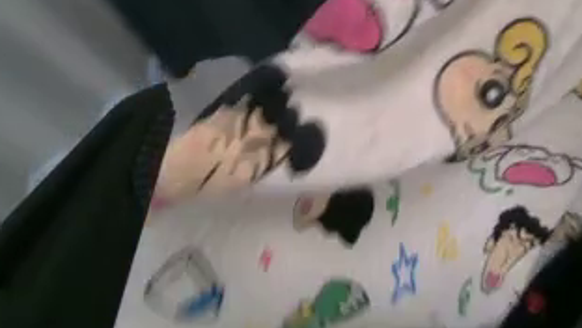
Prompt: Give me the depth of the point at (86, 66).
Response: 143.4 centimeters

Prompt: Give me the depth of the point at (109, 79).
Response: 148.8 centimeters

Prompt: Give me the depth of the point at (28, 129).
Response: 144.1 centimeters

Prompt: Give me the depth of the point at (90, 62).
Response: 142.5 centimeters

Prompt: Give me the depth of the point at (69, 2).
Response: 129.2 centimeters

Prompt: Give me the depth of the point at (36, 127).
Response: 144.6 centimeters

